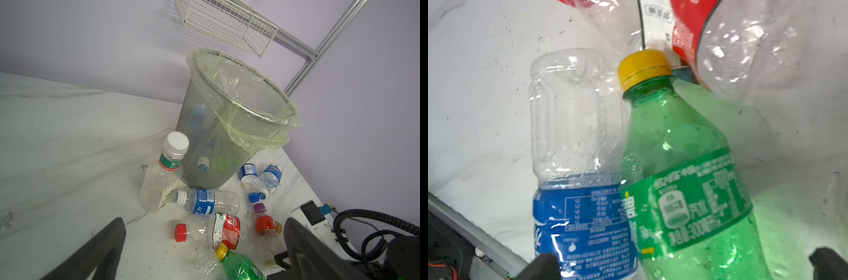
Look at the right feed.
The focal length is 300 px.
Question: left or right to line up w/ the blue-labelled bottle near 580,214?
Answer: left

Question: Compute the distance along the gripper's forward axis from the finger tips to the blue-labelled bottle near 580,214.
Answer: 0.051 m

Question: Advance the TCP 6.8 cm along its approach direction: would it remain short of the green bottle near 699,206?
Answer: no

